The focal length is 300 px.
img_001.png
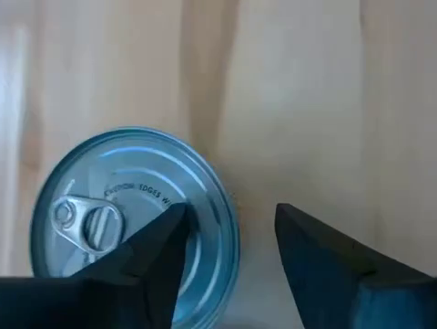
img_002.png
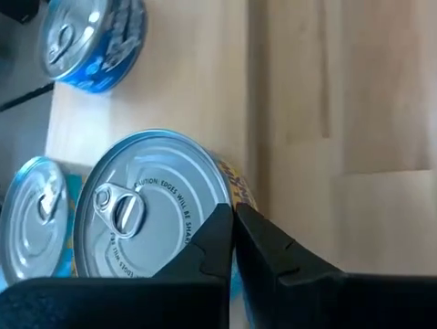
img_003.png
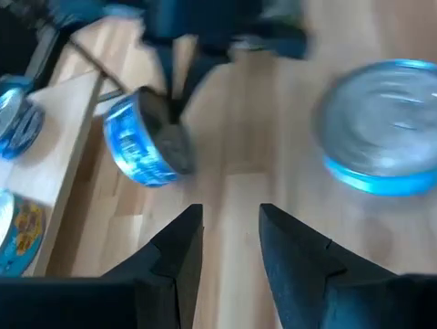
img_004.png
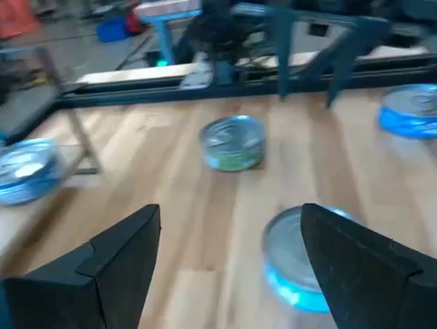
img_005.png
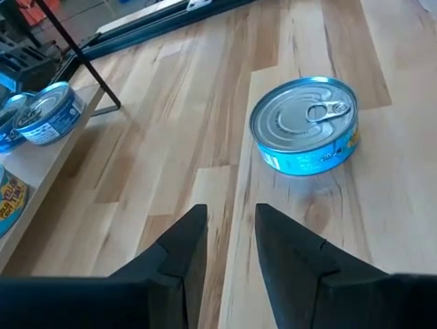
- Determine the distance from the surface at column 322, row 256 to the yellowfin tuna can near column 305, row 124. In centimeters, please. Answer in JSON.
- {"estimate_cm": 17.8}
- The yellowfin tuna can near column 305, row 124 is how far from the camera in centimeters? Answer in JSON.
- {"estimate_cm": 23.2}
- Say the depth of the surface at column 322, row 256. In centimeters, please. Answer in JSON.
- {"estimate_cm": 6.7}
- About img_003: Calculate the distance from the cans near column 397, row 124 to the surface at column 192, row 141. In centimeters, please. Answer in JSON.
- {"estimate_cm": 17.5}
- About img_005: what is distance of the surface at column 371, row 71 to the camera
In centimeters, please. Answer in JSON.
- {"estimate_cm": 28.7}
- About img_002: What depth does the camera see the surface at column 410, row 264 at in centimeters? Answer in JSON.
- {"estimate_cm": 13.6}
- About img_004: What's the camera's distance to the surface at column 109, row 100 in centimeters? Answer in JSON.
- {"estimate_cm": 59.1}
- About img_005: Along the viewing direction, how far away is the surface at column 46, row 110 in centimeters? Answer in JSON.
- {"estimate_cm": 34.3}
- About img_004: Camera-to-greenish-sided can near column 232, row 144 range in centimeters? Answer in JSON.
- {"estimate_cm": 37.3}
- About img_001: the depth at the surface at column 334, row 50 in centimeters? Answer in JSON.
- {"estimate_cm": 11.2}
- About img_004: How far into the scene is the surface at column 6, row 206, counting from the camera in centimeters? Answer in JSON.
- {"estimate_cm": 31.8}
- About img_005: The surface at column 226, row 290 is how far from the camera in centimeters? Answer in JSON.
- {"estimate_cm": 20.7}
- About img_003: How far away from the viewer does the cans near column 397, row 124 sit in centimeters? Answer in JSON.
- {"estimate_cm": 18.2}
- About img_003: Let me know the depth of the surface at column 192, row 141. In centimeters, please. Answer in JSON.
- {"estimate_cm": 29.4}
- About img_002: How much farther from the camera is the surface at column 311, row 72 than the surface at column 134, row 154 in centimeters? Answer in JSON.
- {"estimate_cm": 4.5}
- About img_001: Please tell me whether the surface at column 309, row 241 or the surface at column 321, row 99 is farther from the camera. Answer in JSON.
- {"estimate": "surface at column 321, row 99"}
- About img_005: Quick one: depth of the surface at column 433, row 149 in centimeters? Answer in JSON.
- {"estimate_cm": 21.4}
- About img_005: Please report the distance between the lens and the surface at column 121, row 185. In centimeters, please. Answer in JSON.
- {"estimate_cm": 32.5}
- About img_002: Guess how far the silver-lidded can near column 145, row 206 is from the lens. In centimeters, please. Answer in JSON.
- {"estimate_cm": 12.7}
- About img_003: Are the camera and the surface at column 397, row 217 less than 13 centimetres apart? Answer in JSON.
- {"estimate": false}
